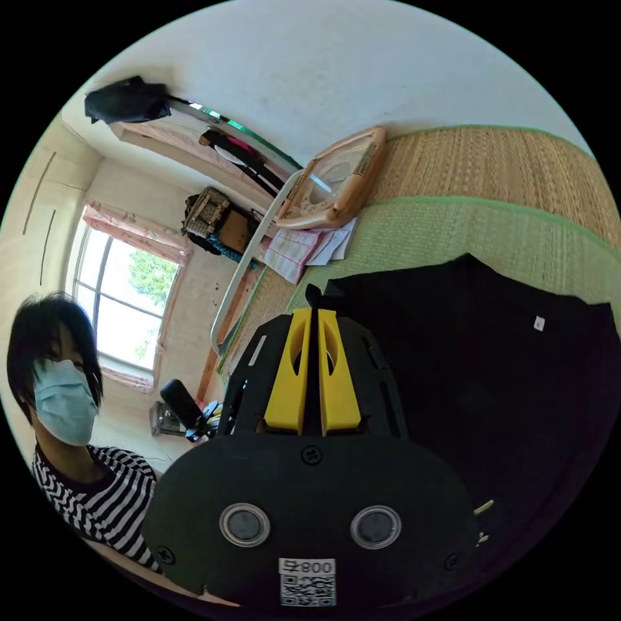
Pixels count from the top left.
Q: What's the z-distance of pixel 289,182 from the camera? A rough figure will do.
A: 34 in
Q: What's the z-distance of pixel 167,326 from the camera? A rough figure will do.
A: 118 in
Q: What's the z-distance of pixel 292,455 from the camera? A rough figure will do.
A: 2 in
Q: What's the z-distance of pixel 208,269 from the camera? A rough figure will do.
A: 120 in
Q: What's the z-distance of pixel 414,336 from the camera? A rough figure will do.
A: 12 in
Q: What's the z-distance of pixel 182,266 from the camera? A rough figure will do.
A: 109 in
